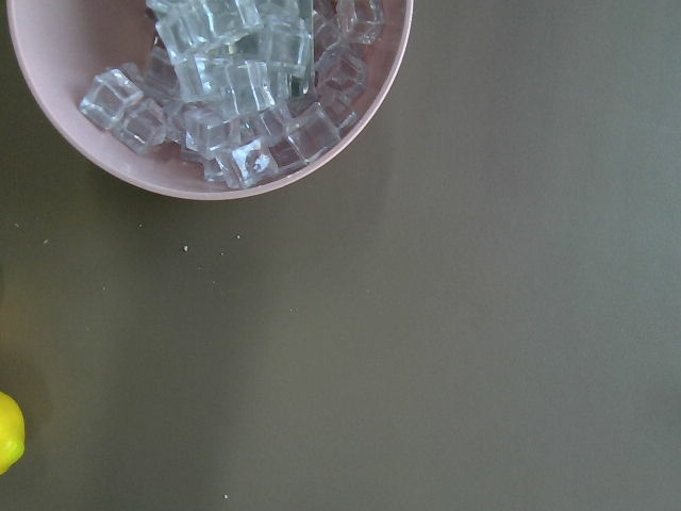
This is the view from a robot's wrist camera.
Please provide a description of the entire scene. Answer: A pink bowl holding clear, ice-like cubes sits at the upper left on a plain grey-brown surface. Part of a yellow, rounded object is visible at the lower left edge. Most of the remaining surface is empty, apart from a few small light specks.
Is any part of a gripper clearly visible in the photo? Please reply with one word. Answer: No
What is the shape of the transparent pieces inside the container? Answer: Roughly cubic
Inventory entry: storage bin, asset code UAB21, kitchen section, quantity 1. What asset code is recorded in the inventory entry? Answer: The recorded asset code is UAB21.
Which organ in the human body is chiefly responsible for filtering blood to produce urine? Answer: The kidney
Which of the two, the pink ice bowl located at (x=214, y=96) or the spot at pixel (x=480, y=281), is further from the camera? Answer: spot at pixel (x=480, y=281)
